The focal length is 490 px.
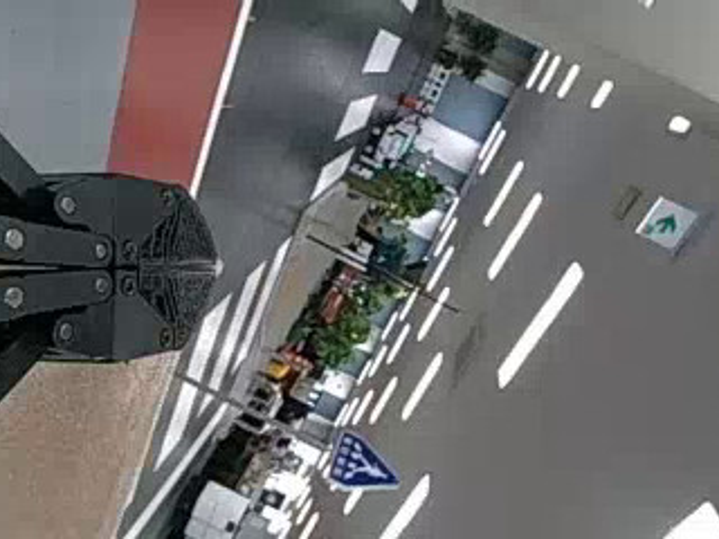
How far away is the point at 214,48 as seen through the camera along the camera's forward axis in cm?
248.6

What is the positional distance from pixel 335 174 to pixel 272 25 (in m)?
4.589

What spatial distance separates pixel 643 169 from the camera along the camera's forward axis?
11.460ft

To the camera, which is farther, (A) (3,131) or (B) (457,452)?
(B) (457,452)

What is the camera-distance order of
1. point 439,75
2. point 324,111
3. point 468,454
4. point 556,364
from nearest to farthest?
1. point 556,364
2. point 468,454
3. point 324,111
4. point 439,75

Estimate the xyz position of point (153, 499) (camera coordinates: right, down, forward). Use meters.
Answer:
(-2.460, 2.766, 5.900)

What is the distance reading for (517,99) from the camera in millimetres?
11734

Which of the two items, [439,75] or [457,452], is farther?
[439,75]

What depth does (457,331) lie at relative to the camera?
6.826 metres

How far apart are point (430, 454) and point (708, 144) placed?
4.074 m

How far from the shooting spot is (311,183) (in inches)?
245.82

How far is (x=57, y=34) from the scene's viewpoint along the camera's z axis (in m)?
1.548

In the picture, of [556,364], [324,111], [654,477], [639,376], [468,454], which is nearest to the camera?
[654,477]

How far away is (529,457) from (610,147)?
290.7cm

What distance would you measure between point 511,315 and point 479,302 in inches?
56.87

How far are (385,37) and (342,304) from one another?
24.024 ft

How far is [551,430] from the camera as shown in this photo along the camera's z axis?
309.0cm

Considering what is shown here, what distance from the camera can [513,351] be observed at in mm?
4324

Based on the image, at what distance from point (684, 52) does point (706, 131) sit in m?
0.866

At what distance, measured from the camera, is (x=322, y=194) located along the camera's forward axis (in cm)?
722.6

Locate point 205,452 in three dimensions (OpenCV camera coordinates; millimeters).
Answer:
(-2433, 2908, 7795)

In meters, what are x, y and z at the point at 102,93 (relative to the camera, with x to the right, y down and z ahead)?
(-0.973, -0.669, 1.866)

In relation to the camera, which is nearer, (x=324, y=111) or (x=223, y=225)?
(x=223, y=225)
